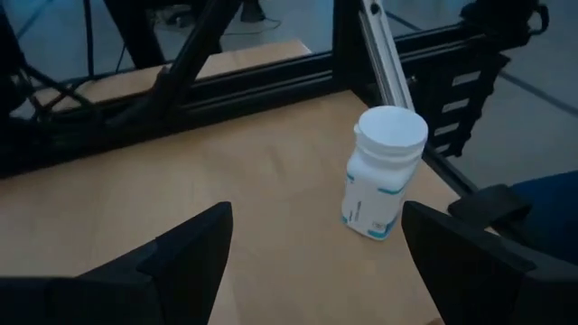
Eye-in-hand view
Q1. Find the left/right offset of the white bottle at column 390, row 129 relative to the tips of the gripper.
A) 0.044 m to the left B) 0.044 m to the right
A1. B

